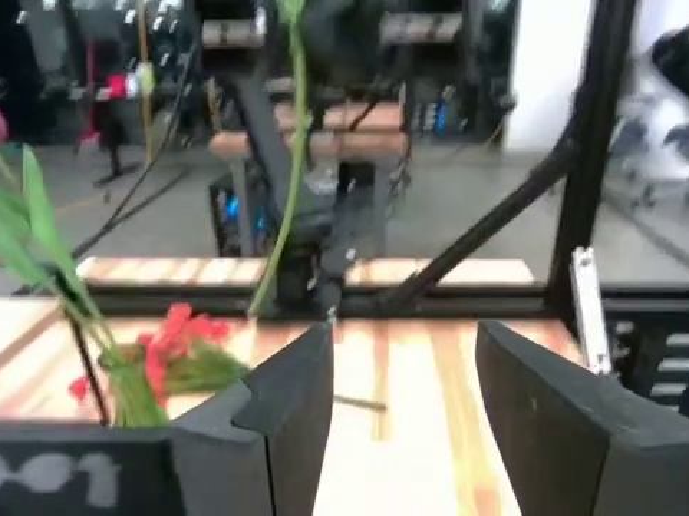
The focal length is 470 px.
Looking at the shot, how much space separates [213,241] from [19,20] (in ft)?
10.292

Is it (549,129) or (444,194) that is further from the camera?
(549,129)

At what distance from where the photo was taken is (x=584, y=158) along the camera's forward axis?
1.722ft

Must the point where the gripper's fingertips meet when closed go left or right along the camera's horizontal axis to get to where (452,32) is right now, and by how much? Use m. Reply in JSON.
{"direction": "right", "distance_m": 0.054}

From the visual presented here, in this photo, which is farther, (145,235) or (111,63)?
(111,63)

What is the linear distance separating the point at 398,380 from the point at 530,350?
456mm

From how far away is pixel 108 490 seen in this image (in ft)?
0.121

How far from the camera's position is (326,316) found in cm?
62.3

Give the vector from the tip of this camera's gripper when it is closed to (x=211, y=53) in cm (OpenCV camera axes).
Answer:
(-10.7, -16.2, 21.8)

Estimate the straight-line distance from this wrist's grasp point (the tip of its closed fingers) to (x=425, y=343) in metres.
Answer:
0.493

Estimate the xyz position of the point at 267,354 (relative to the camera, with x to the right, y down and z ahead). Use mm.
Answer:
(-93, 119, 574)

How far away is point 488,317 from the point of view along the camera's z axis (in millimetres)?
633

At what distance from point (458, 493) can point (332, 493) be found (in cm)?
10.8

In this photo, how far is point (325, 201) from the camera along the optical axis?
1.965 feet

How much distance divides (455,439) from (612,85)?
411 millimetres

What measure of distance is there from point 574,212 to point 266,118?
0.409 metres

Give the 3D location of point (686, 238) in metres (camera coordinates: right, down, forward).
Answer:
(2.158, -0.122, 2.799)

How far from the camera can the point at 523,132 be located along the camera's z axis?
415.7cm

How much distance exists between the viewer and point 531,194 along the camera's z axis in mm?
549

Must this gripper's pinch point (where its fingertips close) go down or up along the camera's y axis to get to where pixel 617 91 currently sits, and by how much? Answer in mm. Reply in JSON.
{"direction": "up", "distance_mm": 204}

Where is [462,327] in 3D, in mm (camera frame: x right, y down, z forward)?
(160, 94, 617)

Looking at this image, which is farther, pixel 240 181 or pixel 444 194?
pixel 444 194

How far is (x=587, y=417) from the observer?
62 millimetres

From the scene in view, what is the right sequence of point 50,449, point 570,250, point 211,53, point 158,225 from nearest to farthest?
point 50,449, point 211,53, point 570,250, point 158,225

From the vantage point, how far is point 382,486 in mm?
397

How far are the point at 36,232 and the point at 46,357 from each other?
344 mm

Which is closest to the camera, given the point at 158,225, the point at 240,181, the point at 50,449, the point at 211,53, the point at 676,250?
the point at 50,449
